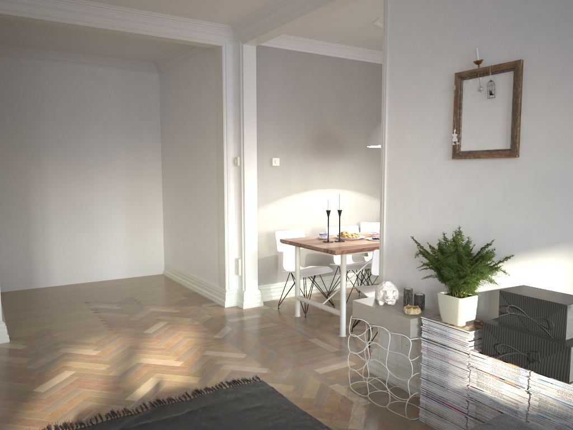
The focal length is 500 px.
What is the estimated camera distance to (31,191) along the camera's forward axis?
584cm

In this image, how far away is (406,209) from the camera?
310 cm

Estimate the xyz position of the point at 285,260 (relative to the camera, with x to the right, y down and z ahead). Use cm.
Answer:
(-1, 38, 508)

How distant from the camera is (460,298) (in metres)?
2.49

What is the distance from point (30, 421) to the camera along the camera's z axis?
275cm

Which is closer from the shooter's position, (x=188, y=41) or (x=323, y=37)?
(x=188, y=41)

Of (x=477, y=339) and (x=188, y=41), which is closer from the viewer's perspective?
(x=477, y=339)

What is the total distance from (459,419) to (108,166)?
5.19 m

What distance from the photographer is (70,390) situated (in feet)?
10.3

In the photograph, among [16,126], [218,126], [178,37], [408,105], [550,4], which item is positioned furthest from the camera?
[16,126]

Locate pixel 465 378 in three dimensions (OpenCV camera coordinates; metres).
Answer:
(0.89, 0.77, 2.47)

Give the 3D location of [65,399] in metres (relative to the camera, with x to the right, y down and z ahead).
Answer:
(-1.35, 1.08, 3.02)

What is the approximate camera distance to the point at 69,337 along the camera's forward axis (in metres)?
4.17

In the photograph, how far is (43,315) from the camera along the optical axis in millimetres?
4818

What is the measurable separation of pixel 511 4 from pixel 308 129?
3.17 metres

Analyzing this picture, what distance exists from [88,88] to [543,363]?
5.76 m

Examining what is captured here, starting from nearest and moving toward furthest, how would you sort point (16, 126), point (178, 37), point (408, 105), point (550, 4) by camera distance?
point (550, 4)
point (408, 105)
point (178, 37)
point (16, 126)

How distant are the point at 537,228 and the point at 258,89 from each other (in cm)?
341

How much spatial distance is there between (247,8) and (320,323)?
2.86 meters

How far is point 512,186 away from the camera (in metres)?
2.48

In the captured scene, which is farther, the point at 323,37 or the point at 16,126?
the point at 16,126

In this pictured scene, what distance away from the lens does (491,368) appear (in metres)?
2.35

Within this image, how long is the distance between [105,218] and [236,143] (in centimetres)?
233
